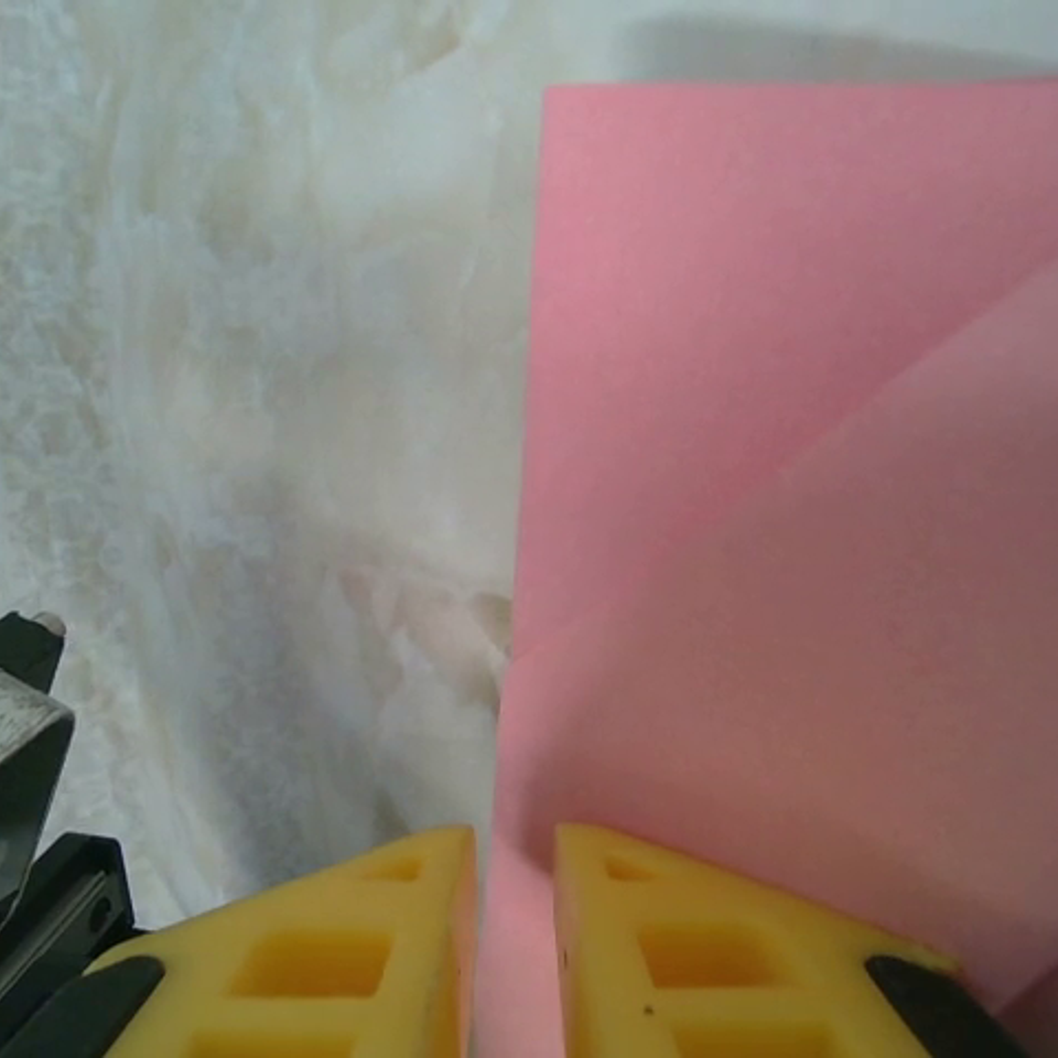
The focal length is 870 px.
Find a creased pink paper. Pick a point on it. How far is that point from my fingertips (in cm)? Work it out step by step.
Where the fingertips would meet: pixel (520, 865), depth: about 9.3 cm
Creased pink paper: pixel (867, 552), depth: about 6.5 cm
Forward = object depth - fingertip depth = 6.5 - 9.3 = -2.8 cm
Right of the fingertips: about 2.6 cm
Down from the fingertips: about -3.4 cm
Distance = sqrt(forward^2 + right^2 + down^2) = sqrt((-2.8)^2 + 2.6^2 + (-3.4)^2) = 5.1 cm
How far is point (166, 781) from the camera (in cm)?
22.9
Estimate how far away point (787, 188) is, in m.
0.066
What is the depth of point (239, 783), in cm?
18.5
